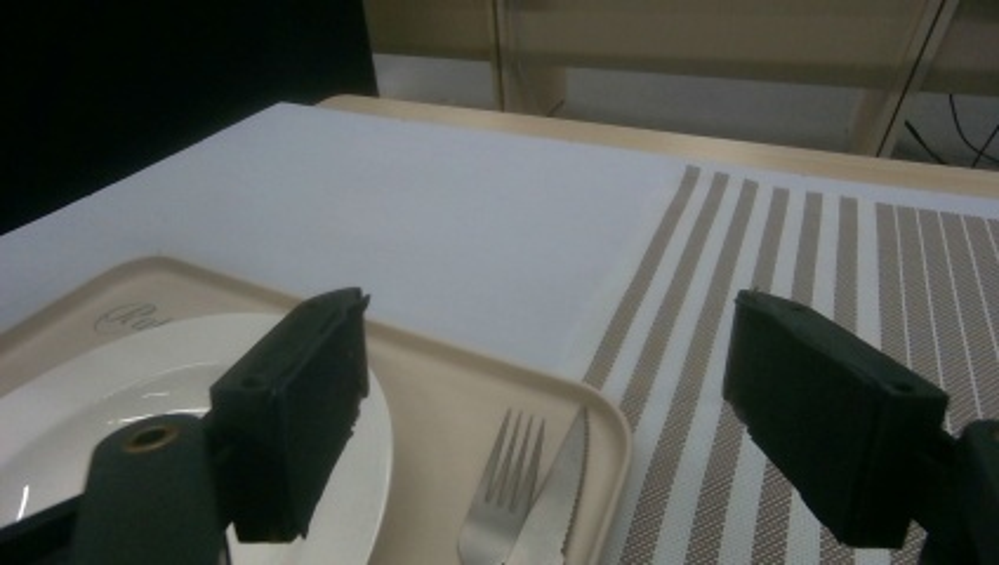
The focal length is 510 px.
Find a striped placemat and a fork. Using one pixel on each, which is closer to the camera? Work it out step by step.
Striped placemat: pixel (889, 264), depth ≈ 31.3 cm
Fork: pixel (505, 493), depth ≈ 22.0 cm
Comparison: 22.0 < 31.3
Closer: fork
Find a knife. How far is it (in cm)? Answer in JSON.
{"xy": [552, 523], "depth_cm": 20.6}
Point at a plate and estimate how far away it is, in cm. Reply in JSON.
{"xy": [144, 377], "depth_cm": 26.5}
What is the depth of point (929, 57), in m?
1.04
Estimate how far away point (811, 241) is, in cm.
33.9
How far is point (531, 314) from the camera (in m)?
0.31
